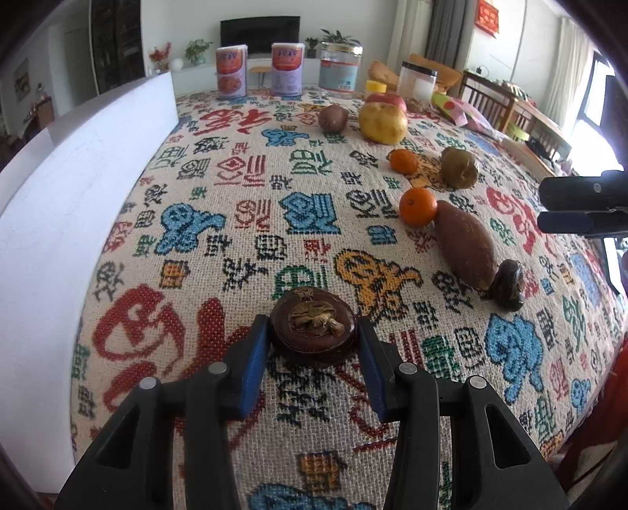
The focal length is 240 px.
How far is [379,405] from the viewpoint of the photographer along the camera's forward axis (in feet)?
0.21

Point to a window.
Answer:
(596, 113)

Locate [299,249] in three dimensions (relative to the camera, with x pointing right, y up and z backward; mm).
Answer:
(-8, 7, -164)

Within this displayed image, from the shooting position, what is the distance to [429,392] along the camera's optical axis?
6.0cm

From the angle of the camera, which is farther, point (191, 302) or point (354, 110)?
point (354, 110)

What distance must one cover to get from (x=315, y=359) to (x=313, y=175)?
17.4 cm

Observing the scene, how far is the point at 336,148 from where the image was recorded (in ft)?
0.86

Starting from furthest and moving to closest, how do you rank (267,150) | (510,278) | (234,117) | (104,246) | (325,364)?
(234,117) → (267,150) → (104,246) → (510,278) → (325,364)

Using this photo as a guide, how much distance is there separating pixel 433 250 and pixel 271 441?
6.71 inches

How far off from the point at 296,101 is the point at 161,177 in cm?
30.2

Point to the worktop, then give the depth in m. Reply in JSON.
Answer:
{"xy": [251, 219], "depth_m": 0.179}

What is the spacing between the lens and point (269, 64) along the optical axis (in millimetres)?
1912

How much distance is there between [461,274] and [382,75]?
83.16 inches

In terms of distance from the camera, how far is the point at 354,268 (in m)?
0.16

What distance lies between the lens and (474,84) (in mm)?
1401

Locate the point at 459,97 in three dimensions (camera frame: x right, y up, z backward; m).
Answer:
(1.434, 1.561, -1.602)

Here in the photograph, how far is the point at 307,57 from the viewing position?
77.07 inches

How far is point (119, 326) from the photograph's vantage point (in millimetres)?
115

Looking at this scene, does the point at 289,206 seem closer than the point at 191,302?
No
